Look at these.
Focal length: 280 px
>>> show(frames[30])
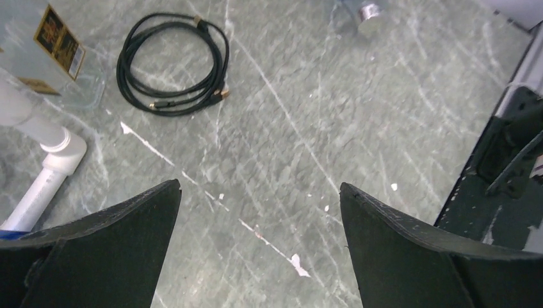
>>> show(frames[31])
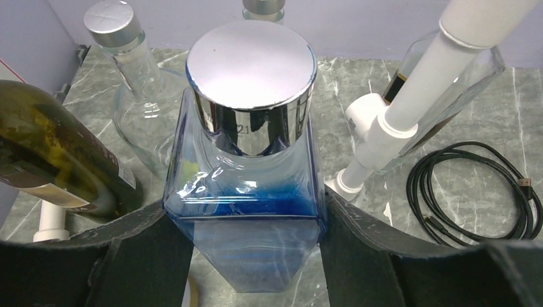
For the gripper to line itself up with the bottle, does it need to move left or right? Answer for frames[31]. Left
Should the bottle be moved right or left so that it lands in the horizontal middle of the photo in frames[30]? Right
